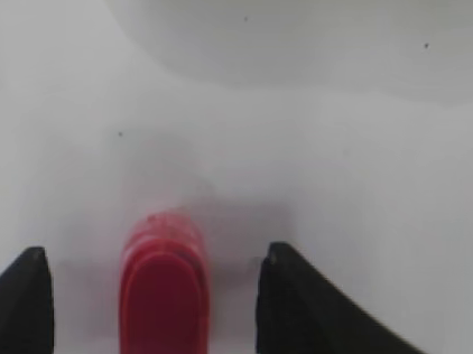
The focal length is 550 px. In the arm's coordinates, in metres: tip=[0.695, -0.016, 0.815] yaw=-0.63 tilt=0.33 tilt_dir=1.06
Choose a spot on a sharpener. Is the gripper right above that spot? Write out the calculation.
Sharpener: at (165, 318)
Spot straight below the gripper: (151, 260)
Gap right in the picture ≈ 0.002 m
Gap up in the picture ≈ -0.010 m
Picture right, in the arm's axes = (cos(yaw), sin(yaw)) = (cos(-0.63), sin(-0.63)) = (0.808, -0.589)
Picture up, in the arm's axes = (-sin(yaw), cos(yaw)) = (0.589, 0.808)
Move = gap right × picture right + gap up × picture up = 0.002 × (0.808, -0.589) + (-0.010) × (0.589, 0.808) = (-0.004, -0.009) m
Goal = tip + move = (0.695, -0.016) + (-0.004, -0.009) = (0.691, -0.025) m
Distance to move = √((-0.004)² + (-0.009)²) = 0.010 m
Lined up (within 0.02 m)? 0.010 < 0.02, so yes
